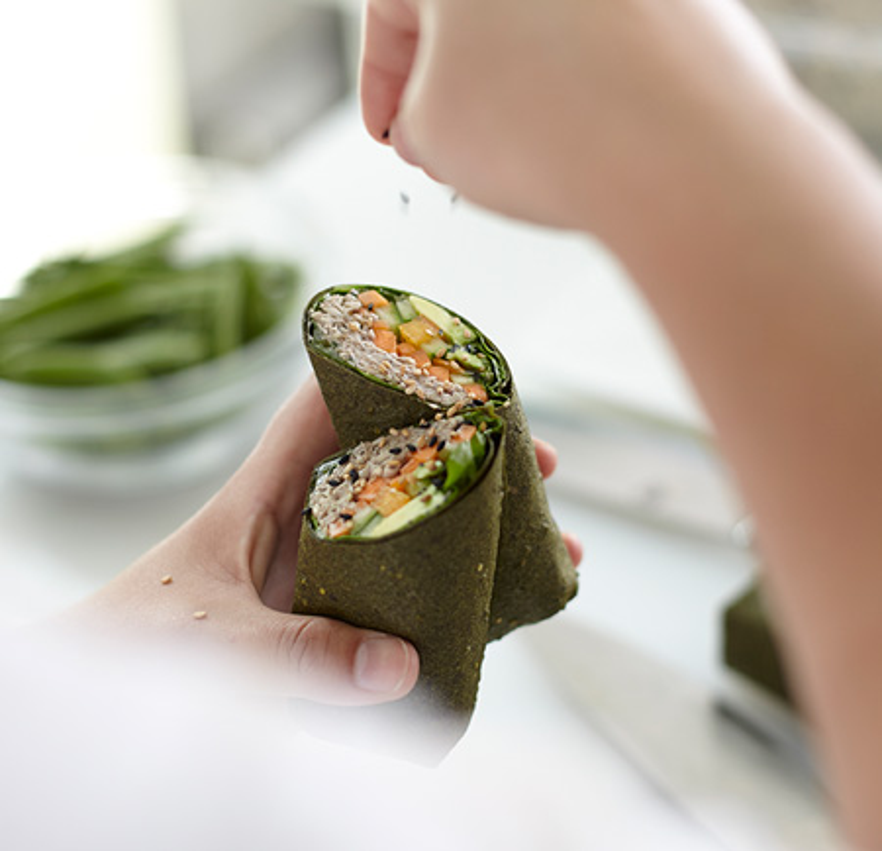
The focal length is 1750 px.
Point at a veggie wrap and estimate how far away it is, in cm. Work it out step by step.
Location: (434, 381)
Endpoints: (343, 287), (571, 597)
Size in pixels = sqrt((571 - 343)^2 + (597 - 287)^2) = 385 px
True size: about 11.2 cm
Depth = focal length * true size / size in pixels = 1750 * 11.2 / 385 = 50.9 cm
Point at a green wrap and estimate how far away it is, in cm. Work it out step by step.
Location: (524, 495)
Endpoints: (316, 295), (571, 597)
Size in pixels = sqrt((571 - 316)^2 + (597 - 295)^2) = 395 px
True size: about 12.2 cm
Depth = focal length * true size / size in pixels = 1750 * 12.2 / 395 = 54.1 cm
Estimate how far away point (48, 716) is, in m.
0.452
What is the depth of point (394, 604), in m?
0.514
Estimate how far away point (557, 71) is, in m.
0.388
